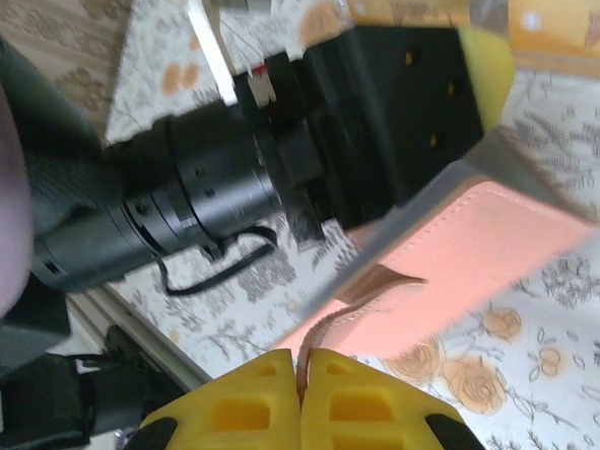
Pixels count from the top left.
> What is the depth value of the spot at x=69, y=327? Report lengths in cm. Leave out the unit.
17.4
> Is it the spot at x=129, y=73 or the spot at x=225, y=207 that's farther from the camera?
spot at x=129, y=73
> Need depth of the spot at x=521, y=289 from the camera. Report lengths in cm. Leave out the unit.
20.8
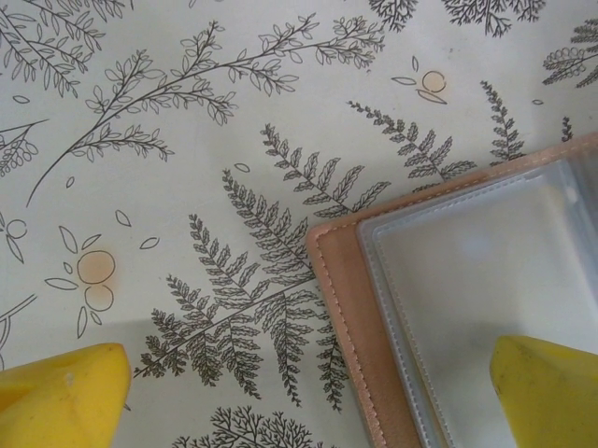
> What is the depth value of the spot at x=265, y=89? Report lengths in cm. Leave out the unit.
12.0
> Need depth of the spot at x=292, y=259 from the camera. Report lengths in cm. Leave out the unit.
11.6
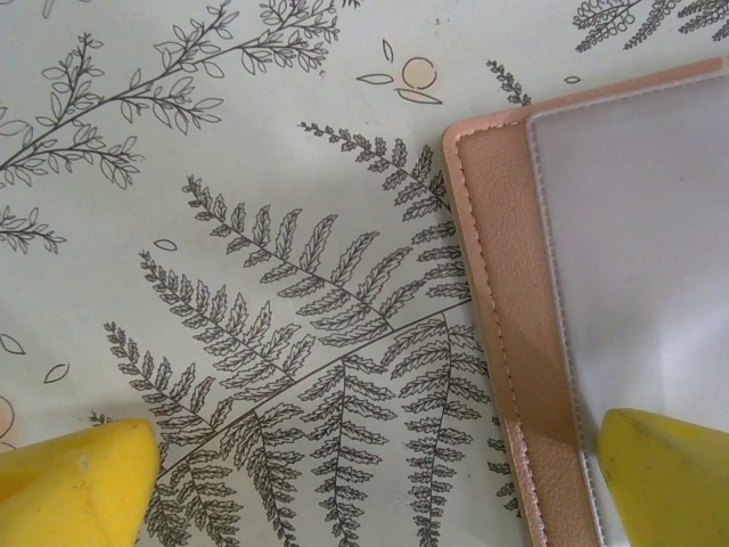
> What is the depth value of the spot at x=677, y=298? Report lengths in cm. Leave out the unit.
9.4
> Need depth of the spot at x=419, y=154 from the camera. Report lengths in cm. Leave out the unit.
9.8
